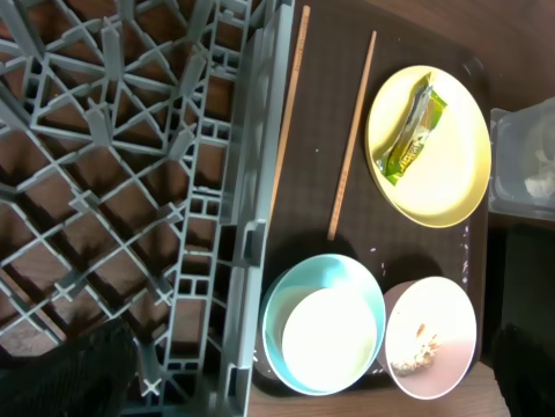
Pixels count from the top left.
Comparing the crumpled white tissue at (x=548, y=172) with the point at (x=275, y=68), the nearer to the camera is the point at (x=275, y=68).
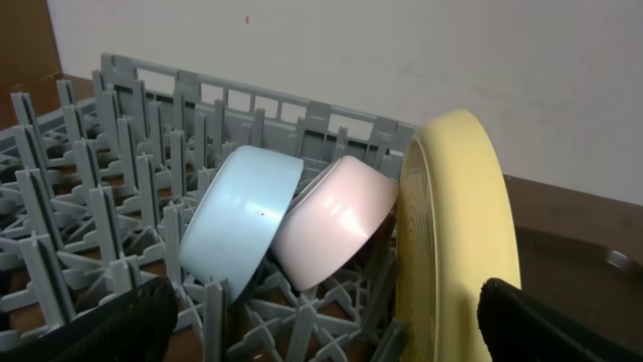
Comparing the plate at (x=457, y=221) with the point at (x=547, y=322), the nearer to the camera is the point at (x=547, y=322).
